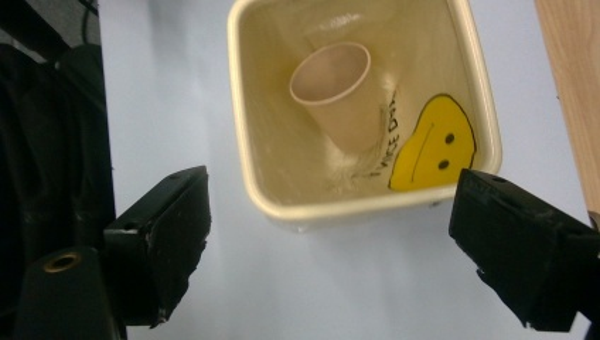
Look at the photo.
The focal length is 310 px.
(1) Say which is nearer to the lens: the tan paper cup or the bin.
Solution: bin
(2) Tell me if the tan paper cup would slide into a 1 inch opening without touching the sides. Write 1 for yes and 0 for no.
Solution: 0
